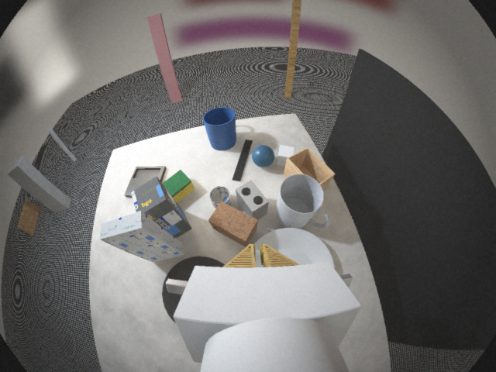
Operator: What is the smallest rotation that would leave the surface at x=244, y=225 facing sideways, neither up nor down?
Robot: Roughly 90°.
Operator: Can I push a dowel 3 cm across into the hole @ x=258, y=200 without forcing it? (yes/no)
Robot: No.
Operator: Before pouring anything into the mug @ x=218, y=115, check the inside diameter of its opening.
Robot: Roughly 9 cm.
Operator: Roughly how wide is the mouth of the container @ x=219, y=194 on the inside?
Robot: Roughly 5 cm.
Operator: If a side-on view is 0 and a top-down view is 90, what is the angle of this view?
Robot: Roughly 58°.
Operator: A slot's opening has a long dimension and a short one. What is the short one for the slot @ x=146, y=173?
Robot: Roughly 4 cm.
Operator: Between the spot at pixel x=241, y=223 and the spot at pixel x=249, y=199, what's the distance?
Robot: Roughly 6 cm.
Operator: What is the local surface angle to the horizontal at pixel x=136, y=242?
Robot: Roughly 90°.
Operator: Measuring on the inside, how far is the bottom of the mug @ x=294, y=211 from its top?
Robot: Roughly 10 cm.
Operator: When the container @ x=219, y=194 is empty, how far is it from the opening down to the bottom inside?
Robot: Roughly 3 cm.
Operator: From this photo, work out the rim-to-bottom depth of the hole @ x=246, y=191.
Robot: Roughly 3 cm.
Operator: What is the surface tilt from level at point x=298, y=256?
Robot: Roughly 0°.
